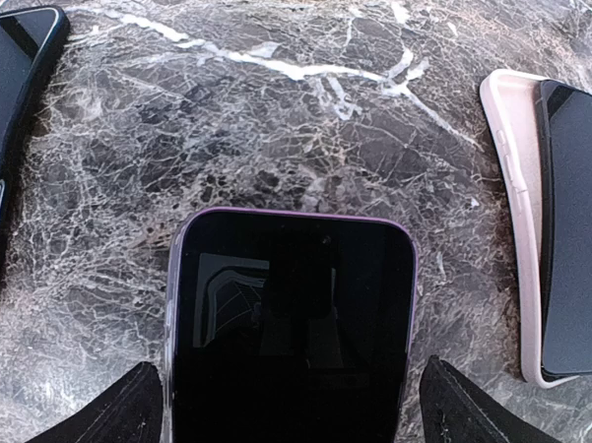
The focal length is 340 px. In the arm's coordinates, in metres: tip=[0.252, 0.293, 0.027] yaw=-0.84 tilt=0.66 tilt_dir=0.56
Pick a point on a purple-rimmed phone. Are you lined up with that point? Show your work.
Purple-rimmed phone: pixel (291, 311)
Spot straight below the gripper: (292, 385)
Offset right in the picture ≈ -0.001 m
Offset up in the picture ≈ 0.024 m
Picture right, in the arm's axes = (cos(yaw), sin(yaw)) = (cos(-0.84), sin(-0.84)) = (0.667, -0.745)
Picture up, in the arm's axes = (-sin(yaw), cos(yaw)) = (0.745, 0.667)
Move = offset right * picture right + offset up * picture up = -0.001 * (0.667, -0.745) + 0.024 * (0.745, 0.667) = (0.017, 0.017) m
Target = tip + move = (0.252, 0.293) + (0.017, 0.017) = (0.269, 0.310) m
Distance to move = sqrt(0.017^2 + 0.017^2) = 0.024 m
Lined up (within 0.02 m)? 0.024 >= 0.02, so no
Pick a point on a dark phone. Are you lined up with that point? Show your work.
Dark phone: pixel (576, 222)
Spot straight below the gripper: (292, 385)
Offset right in the picture ≈ 0.131 m
Offset up in the picture ≈ 0.050 m
Picture right, in the arm's axes = (cos(yaw), sin(yaw)) = (cos(-0.84), sin(-0.84)) = (0.667, -0.745)
Picture up, in the arm's axes = (-sin(yaw), cos(yaw)) = (0.745, 0.667)
Move = offset right * picture right + offset up * picture up = 0.131 * (0.667, -0.745) + 0.050 * (0.745, 0.667) = (0.125, -0.064) m
Target = tip + move = (0.252, 0.293) + (0.125, -0.064) = (0.377, 0.229) m
Distance to move = sqrt(0.125^2 + (-0.064)^2) = 0.140 m
Lined up (within 0.02 m)? 0.140 >= 0.02, so no
